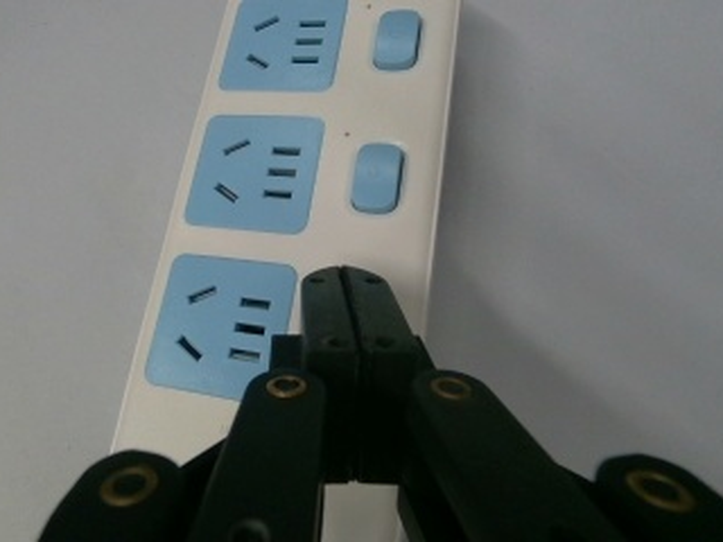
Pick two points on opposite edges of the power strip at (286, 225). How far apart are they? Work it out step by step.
Physical size ~ 6.9 cm
Endpoints: (174, 200), (430, 259)
Size in the image = sqrt((430 - 174)**2 + (259 - 200)**2) = 263 px
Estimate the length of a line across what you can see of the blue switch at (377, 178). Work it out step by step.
Physical size ~ 1.1 cm
Endpoints: (356, 175), (401, 182)
Size in the image = sqrt((401 - 356)**2 + (182 - 175)**2) = 46 px
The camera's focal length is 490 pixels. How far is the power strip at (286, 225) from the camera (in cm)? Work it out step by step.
Depth = focal length * physical size / size in the image = 490 * 6.9 / 263 = 12.9 cm
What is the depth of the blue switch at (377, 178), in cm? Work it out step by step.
Depth = focal length * physical size / size in the image = 490 * 1.1 / 46 = 11.7 cm
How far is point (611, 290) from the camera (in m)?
0.129
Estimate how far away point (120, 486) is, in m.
0.053
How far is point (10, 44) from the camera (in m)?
0.218
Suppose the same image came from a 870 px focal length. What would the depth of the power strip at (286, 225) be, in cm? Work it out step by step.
Depth = focal length * physical size / size in the image = 870 * 6.9 / 263 = 22.8 cm
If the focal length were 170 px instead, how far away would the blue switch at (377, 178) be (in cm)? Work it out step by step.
Depth = focal length * physical size / size in the image = 170 * 1.1 / 46 = 4.1 cm
